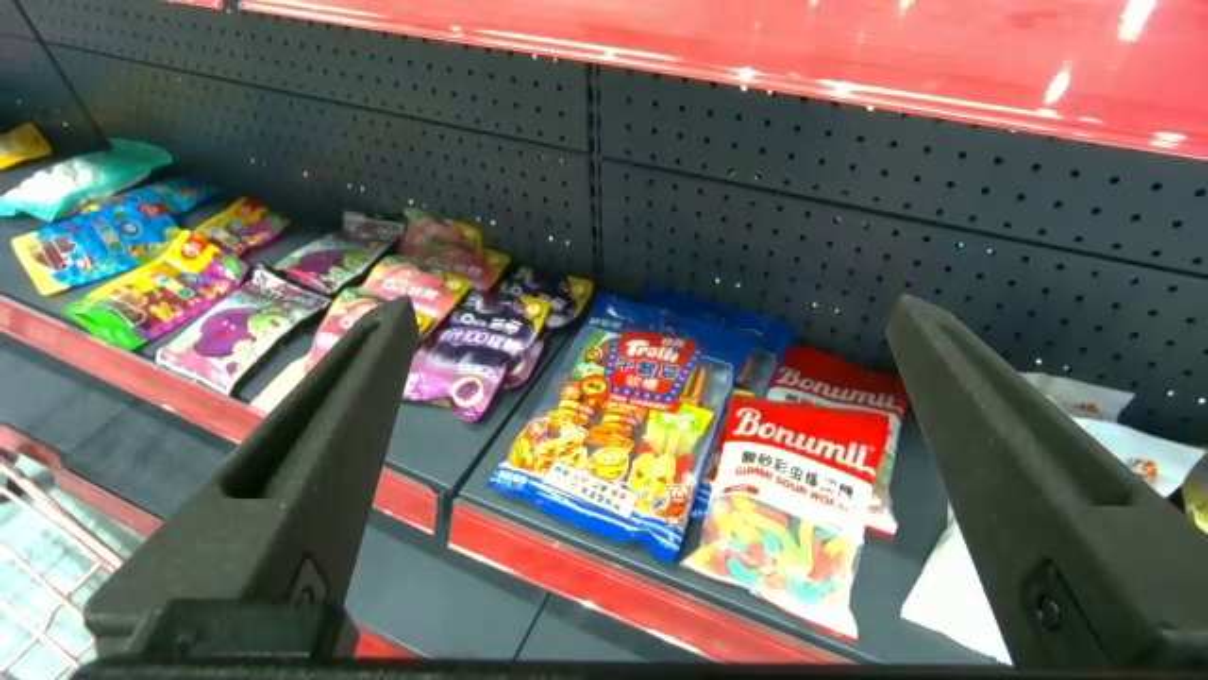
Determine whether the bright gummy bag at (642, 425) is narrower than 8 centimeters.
Nope.
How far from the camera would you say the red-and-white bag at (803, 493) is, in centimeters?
47.2
